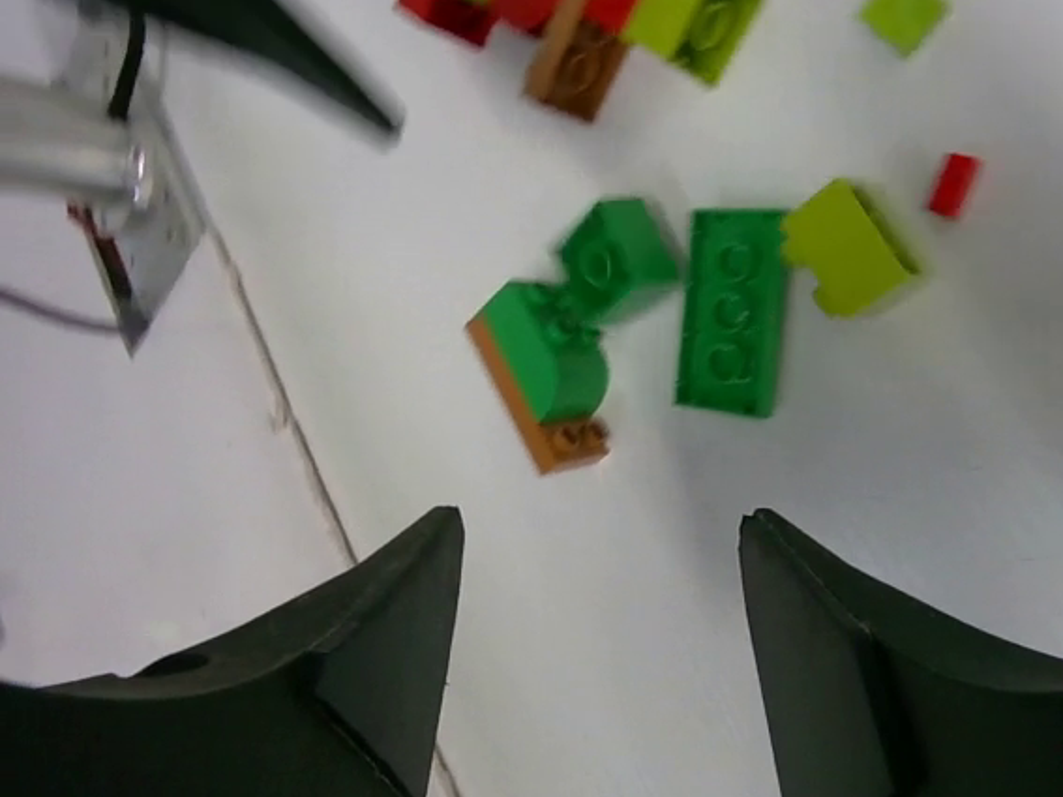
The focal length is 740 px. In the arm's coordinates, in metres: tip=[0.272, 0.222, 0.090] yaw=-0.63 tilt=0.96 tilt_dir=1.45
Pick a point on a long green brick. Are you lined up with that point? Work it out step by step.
Long green brick: pixel (735, 308)
Going straight down, the gripper lands at: (791, 470)
Offset right in the image ≈ -0.016 m
Offset up in the image ≈ 0.052 m
Image right, in the arm's axes = (cos(yaw), sin(yaw)) = (cos(-0.63), sin(-0.63)) = (0.808, -0.589)
Image up, in the arm's axes = (-sin(yaw), cos(yaw)) = (0.589, 0.808)
Move = offset right × image right + offset up × image up = -0.016 × (0.808, -0.589) + 0.052 × (0.589, 0.808) = (0.018, 0.051) m
Goal = tip + move = (0.272, 0.222) + (0.018, 0.051) = (0.290, 0.273) m
Distance to move = √(0.018² + 0.051²) = 0.054 m
Lined up (within 0.02 m)? 0.054 ≥ 0.02, so no
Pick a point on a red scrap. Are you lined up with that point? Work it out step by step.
Red scrap: pixel (960, 167)
Going straight down, the gripper lands at: (791, 470)
Offset right in the image ≈ 0.051 m
Offset up in the image ≈ 0.085 m
Image right, in the arm's axes = (cos(yaw), sin(yaw)) = (cos(-0.63), sin(-0.63)) = (0.808, -0.589)
Image up, in the arm's axes = (-sin(yaw), cos(yaw)) = (0.589, 0.808)
Move = offset right × image right + offset up × image up = 0.051 × (0.808, -0.589) + 0.085 × (0.589, 0.808) = (0.091, 0.039) m
Goal = tip + move = (0.272, 0.222) + (0.091, 0.039) = (0.363, 0.261) m
Distance to move = √(0.091² + 0.039²) = 0.099 m
Lined up (within 0.02 m)? 0.099 ≥ 0.02, so no
